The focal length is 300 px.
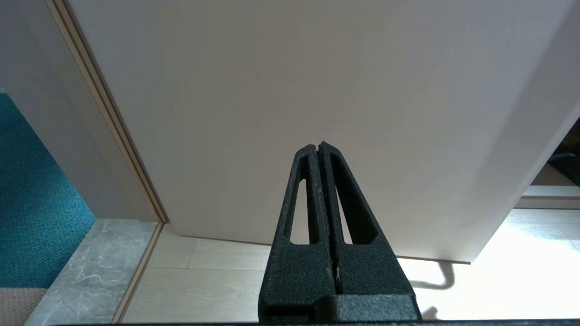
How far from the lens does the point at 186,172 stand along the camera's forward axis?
2.501 feet

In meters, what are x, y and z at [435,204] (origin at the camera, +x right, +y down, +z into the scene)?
(0.364, 0.089, 0.734)

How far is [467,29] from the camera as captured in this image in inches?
18.34

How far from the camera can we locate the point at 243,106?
0.611 meters

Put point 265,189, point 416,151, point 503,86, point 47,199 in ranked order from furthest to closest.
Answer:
1. point 47,199
2. point 265,189
3. point 416,151
4. point 503,86

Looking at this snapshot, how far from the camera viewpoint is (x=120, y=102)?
0.641m

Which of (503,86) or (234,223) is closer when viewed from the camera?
(503,86)

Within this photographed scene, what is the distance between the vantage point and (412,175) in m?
0.680

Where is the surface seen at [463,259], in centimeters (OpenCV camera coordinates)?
(51.4, 26.9, 87.0)

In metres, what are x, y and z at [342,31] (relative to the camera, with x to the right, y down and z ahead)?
(0.087, -0.230, 0.492)

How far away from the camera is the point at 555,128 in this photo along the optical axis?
0.563m

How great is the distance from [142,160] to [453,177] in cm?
75.6

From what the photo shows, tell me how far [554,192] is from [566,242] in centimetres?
17.8

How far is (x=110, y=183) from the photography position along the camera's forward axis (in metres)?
0.872

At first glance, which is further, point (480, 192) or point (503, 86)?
point (480, 192)

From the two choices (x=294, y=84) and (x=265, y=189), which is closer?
(x=294, y=84)

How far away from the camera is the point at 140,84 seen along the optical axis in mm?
606

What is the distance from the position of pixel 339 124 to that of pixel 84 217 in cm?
96.1

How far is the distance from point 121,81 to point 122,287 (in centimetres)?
57.5

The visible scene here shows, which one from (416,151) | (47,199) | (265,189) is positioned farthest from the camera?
(47,199)

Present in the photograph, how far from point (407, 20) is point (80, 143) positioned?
2.687 feet

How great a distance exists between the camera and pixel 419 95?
0.550m

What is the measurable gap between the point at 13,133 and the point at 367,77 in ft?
5.386
